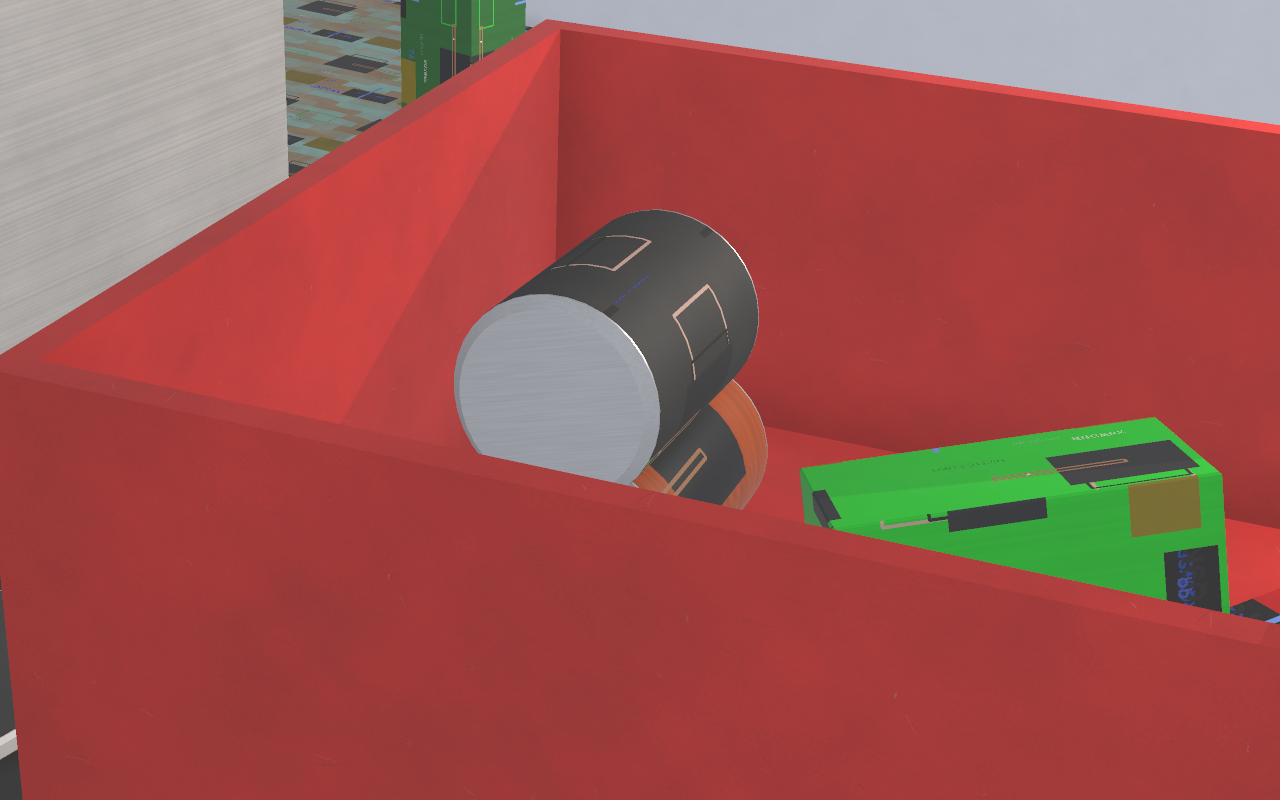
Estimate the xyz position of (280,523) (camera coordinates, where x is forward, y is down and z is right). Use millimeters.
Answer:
(606, 34, -98)

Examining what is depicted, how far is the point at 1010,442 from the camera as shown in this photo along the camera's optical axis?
2.641ft

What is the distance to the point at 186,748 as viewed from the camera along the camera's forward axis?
65.2 cm

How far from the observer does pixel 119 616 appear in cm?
64.1

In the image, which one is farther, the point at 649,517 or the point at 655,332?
the point at 655,332

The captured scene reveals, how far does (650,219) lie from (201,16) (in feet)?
1.898

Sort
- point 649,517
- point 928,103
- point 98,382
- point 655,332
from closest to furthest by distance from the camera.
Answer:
point 649,517 < point 98,382 < point 655,332 < point 928,103

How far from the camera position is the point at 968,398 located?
94.7 centimetres

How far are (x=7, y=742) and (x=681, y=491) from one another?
24.8 cm

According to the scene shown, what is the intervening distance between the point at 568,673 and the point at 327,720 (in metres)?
0.081

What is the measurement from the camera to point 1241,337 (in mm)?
893

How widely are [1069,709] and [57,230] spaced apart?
82.9 cm

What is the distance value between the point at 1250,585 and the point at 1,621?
1.564ft

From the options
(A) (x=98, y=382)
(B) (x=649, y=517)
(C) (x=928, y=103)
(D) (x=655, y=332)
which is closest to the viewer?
(B) (x=649, y=517)

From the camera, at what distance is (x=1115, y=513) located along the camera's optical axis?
74.5 cm

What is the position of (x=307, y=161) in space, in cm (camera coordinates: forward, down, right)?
(406.4, -43.5, -60.7)

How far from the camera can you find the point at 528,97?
0.930 meters

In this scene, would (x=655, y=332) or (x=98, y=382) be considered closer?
(x=98, y=382)

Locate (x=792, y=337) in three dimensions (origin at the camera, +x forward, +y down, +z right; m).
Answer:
(0.967, -0.027, 0.066)

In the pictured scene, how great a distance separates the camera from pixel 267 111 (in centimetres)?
136.9

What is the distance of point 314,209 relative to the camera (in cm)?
77.0

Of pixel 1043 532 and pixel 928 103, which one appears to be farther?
pixel 928 103

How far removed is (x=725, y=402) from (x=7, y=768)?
0.971ft
